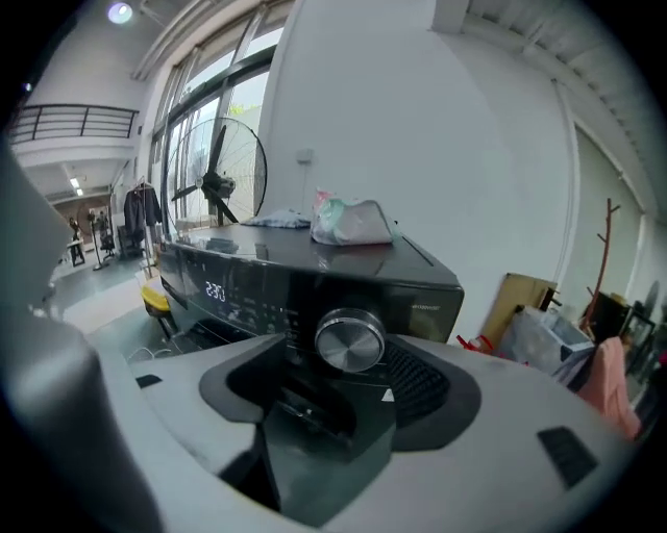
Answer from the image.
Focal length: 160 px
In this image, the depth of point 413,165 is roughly 72cm.
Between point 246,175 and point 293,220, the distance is 83cm.
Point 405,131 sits 67cm from the camera.
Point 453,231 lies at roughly 76cm from the camera.
